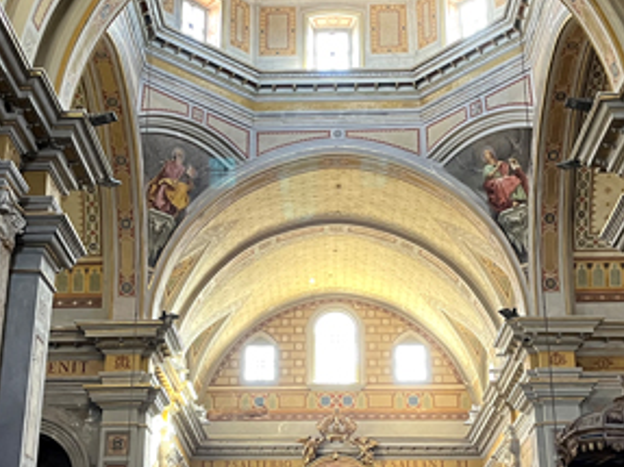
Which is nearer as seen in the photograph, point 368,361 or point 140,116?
point 140,116

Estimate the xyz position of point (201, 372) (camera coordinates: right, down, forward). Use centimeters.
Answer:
(-260, 328, 2620)

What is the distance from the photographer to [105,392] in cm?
1814

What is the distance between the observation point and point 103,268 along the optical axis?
18.7 m

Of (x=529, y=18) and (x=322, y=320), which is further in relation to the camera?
(x=322, y=320)

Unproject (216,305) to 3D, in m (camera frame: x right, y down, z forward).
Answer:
(-2.08, 1.57, 24.30)

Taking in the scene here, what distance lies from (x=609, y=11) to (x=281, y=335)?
54.6 ft

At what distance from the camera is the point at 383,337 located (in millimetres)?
27485

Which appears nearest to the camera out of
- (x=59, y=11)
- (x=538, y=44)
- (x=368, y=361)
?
(x=59, y=11)

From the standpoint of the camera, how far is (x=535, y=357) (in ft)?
59.1

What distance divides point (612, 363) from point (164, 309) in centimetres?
788

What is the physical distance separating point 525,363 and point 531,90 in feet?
14.8

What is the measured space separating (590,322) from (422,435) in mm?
9222

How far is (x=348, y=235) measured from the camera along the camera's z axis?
23.6m

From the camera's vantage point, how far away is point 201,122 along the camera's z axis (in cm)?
1951

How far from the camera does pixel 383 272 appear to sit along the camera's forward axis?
83.6 ft

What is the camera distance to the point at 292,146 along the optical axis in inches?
793

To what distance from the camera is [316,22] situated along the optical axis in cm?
2115

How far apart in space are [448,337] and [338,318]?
2991 mm

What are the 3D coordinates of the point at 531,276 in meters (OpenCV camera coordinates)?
(3.64, 0.72, 18.46)

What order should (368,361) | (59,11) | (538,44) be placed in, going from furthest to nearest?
(368,361), (538,44), (59,11)

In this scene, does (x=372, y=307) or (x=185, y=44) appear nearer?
(x=185, y=44)

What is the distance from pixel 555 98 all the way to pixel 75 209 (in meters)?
8.01
